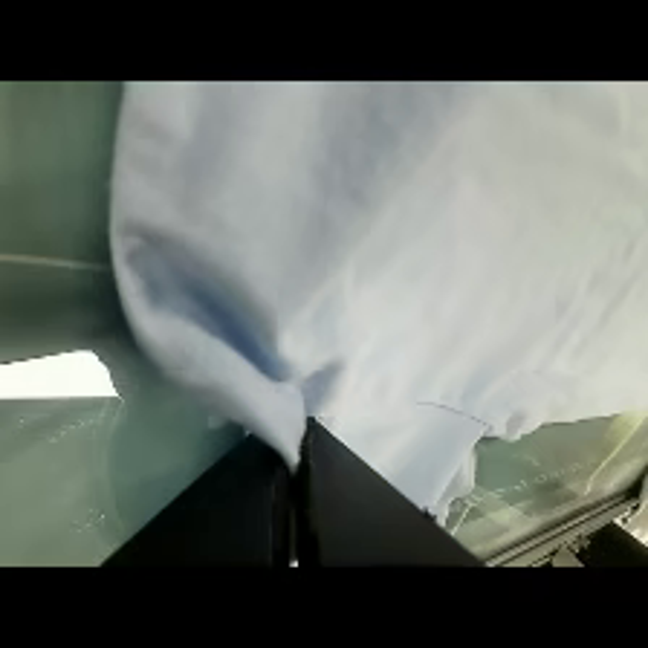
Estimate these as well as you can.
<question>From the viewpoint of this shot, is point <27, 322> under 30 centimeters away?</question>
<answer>Yes</answer>
